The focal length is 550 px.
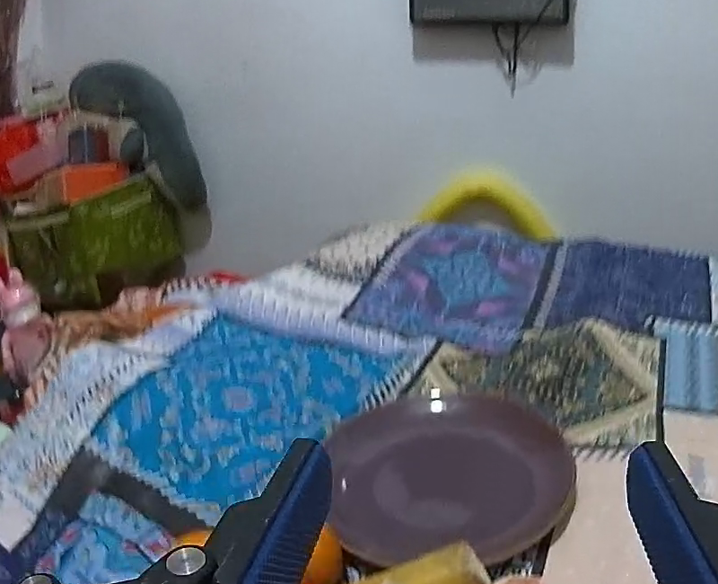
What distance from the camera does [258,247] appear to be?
1.763 meters

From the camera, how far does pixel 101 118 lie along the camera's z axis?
156.3cm

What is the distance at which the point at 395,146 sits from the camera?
1481 millimetres

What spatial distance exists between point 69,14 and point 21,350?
143.6cm

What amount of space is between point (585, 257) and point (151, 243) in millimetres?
1375

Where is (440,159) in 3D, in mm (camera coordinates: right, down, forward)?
(210, -356, 1453)

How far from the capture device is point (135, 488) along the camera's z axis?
0.407 metres

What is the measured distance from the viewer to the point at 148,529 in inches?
14.13

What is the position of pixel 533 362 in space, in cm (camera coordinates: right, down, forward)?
(16.9, 6.9, 51.8)

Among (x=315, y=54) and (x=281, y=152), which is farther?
(x=281, y=152)

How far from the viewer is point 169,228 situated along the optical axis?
1743 millimetres

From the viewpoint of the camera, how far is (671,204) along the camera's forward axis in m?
1.263

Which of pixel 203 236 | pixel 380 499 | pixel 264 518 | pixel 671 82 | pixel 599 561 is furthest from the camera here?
pixel 203 236

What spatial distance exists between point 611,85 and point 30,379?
1435mm

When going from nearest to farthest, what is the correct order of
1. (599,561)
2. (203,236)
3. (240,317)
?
(599,561), (240,317), (203,236)

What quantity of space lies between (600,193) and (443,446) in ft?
3.696

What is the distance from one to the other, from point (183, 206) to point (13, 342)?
34.36 inches

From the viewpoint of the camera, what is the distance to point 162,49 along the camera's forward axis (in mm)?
1617

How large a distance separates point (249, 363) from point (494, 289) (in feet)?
1.016

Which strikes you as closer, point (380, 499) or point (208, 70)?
point (380, 499)

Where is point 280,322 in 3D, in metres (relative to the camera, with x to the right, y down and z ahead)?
(-0.092, 0.034, 0.641)

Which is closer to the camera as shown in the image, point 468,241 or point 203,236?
point 468,241

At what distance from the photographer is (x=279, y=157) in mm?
1616
